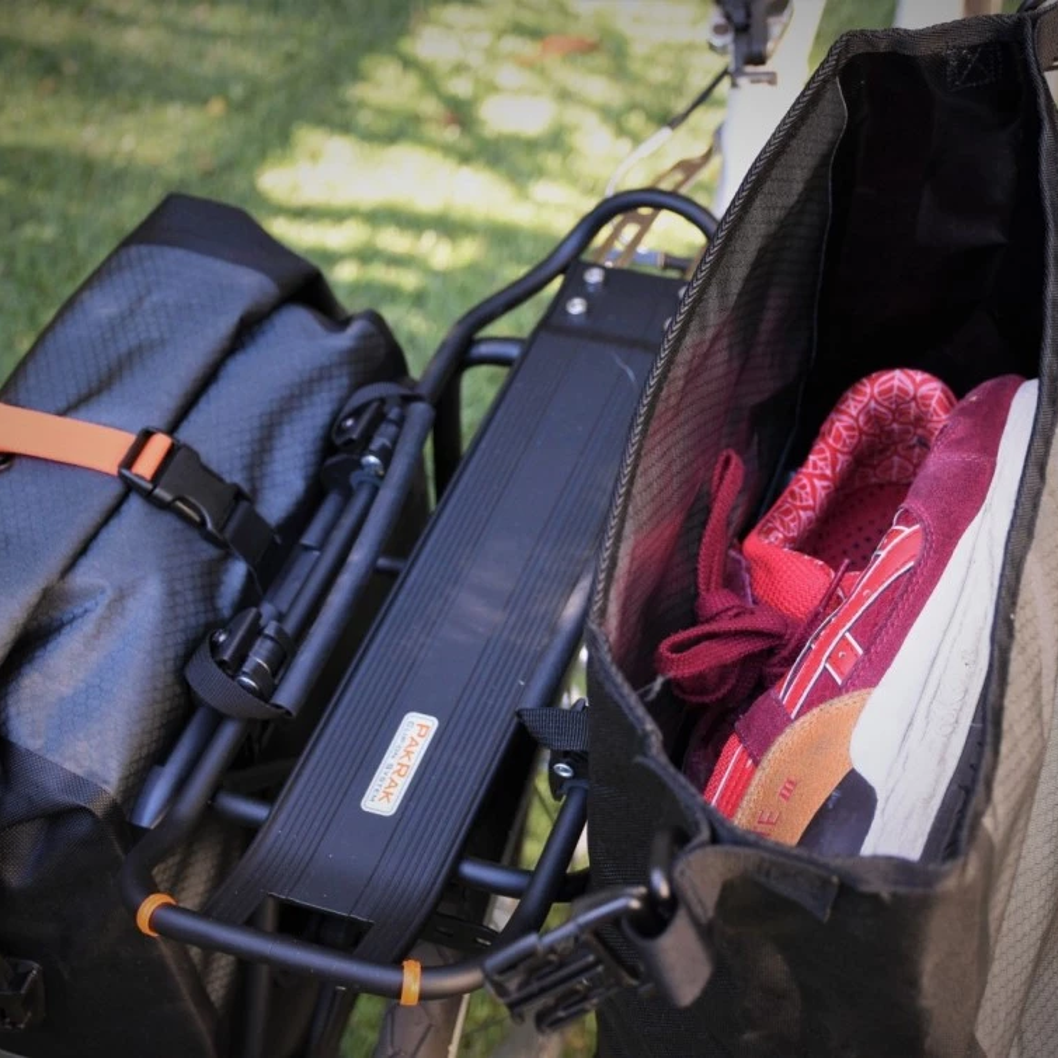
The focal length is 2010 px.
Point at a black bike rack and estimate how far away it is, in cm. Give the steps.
Pixel: (305, 650)
Edges: (333, 984), (604, 201)
Size in the image = sqrt((604 - 333)^2 + (984 - 201)^2) = 829 px
Real size ≈ 33.2 cm
Depth = focal length * real size / size in the image = 2010 * 33.2 / 829 = 80.5 cm
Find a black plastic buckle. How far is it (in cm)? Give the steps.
Pixel: (564, 966)
Edges: (504, 1005), (643, 907)
Size in the image = sqrt((643 - 504)^2 + (1005 - 907)^2) = 170 px
Real size ≈ 5.4 cm
Depth = focal length * real size / size in the image = 2010 * 5.4 / 170 = 63.8 cm
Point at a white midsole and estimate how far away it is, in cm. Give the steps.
Pixel: (940, 665)
Edges: (880, 851), (1034, 380)
Size in the image = sqrt((1034 - 880)^2 + (851 - 380)^2) = 496 px
Real size ≈ 17.9 cm
Depth = focal length * real size / size in the image = 2010 * 17.9 / 496 = 72.5 cm
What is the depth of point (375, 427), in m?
0.90
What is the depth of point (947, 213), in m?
0.87
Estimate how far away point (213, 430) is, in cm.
87.1
